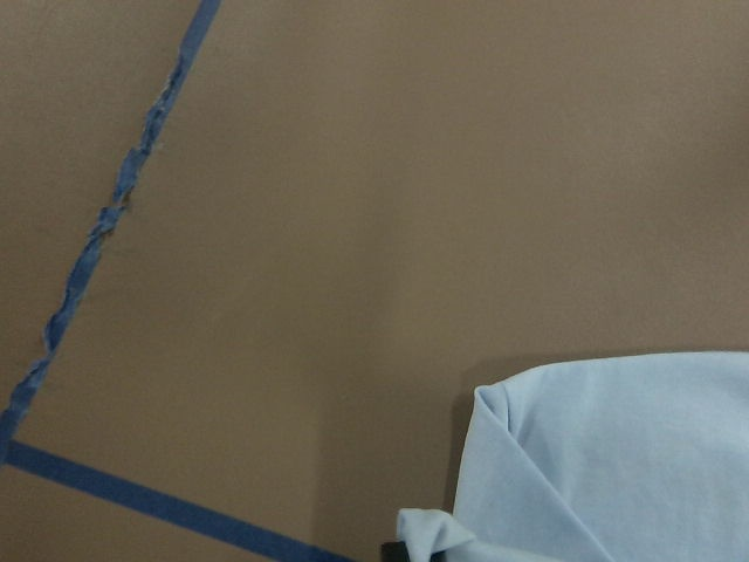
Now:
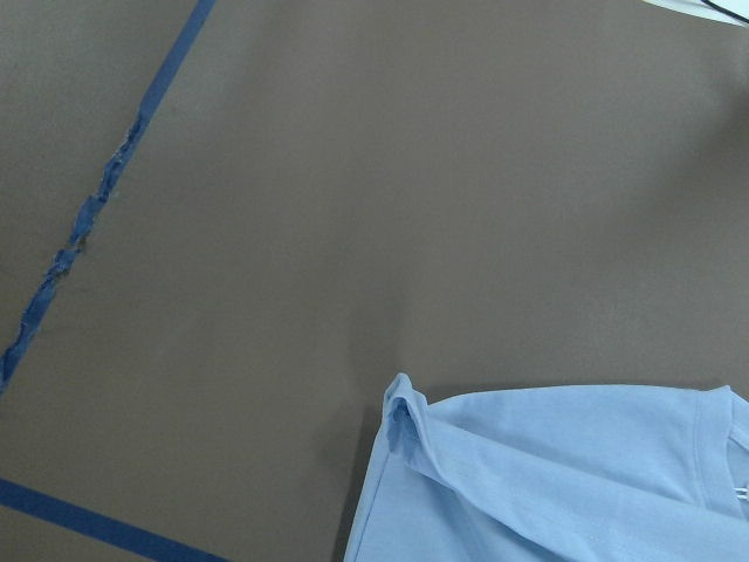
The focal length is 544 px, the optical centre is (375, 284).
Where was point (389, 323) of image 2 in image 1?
[459, 287]
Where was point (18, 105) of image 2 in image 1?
[49, 50]
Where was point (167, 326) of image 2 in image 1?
[221, 290]
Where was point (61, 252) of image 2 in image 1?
[104, 210]
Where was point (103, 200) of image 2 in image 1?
[146, 153]
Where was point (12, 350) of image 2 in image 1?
[58, 317]
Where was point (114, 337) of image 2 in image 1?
[164, 302]
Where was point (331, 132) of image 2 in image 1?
[391, 75]
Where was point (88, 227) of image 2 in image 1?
[131, 183]
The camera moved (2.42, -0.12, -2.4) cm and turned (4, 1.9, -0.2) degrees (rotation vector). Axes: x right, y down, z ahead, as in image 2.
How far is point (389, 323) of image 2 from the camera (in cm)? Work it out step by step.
In image 1: (459, 287)
Lens distortion: small
With the camera's turn undone = (459, 287) rotated by (-4, -1.9, 0.2) degrees = (441, 325)
Parallax in x = 441 − 389 = 52 px
Pixels from centre = 441 − 375 = 66 px
Depth = (focal length × move right − pixels from centre × move ahead) / parallax = (544 × 2.42 − 66 × (-2.4)) / 52 = (1316.48 − (-158.4)) / 52 = 1474.88 / 52 = 28.4 cm
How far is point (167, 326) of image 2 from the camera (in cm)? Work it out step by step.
In image 1: (221, 290)
Lens distortion: small
With the camera's turn undone = (221, 290) rotated by (-4, -1.9, 0.2) degrees = (201, 328)
Parallax in x = 201 − 167 = 34 px
Pixels from centre = 201 − 375 = -174 px
Depth = (focal length × move right − pixels from centre × move ahead) / parallax = (544 × 2.42 − (-174) × (-2.4)) / 34 = (1316.48 − 417.6) / 34 = 898.88 / 34 = 26.4 cm
